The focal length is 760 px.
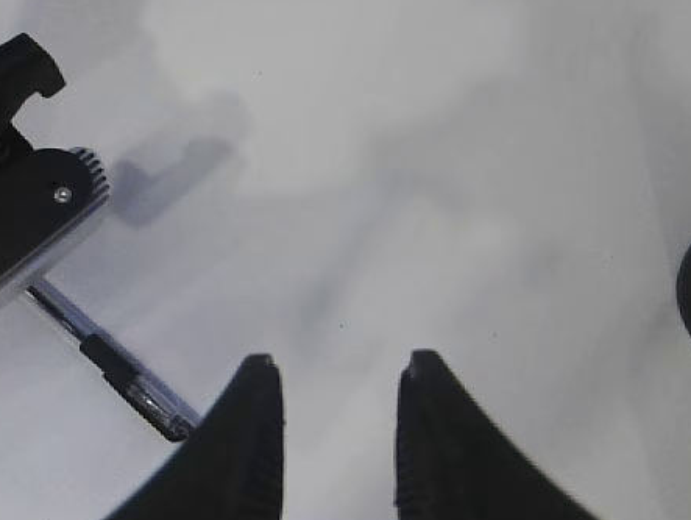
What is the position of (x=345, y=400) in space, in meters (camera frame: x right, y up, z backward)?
(0.000, -0.065, -0.359)

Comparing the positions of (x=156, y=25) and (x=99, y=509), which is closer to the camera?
(x=99, y=509)

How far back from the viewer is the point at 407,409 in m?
0.103

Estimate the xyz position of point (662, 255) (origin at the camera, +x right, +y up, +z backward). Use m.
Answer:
(0.149, 0.002, -0.363)

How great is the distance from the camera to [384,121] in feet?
1.264

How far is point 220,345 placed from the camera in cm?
36.7

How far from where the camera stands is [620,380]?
0.353m

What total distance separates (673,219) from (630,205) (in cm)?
2.0

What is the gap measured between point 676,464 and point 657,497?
0.054ft

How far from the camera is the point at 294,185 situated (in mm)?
381

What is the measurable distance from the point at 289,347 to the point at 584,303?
140mm

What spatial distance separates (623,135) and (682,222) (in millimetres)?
50

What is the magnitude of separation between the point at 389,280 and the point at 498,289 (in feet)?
0.170

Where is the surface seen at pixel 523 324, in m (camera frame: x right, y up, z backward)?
(0.083, -0.030, -0.361)

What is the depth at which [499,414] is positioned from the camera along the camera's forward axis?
353 mm

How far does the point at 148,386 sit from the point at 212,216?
8.7 cm

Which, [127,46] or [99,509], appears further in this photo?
[127,46]

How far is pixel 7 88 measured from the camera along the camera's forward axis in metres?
0.253

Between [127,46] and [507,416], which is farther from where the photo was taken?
[127,46]

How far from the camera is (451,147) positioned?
380 mm

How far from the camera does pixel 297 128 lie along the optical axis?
0.387 meters
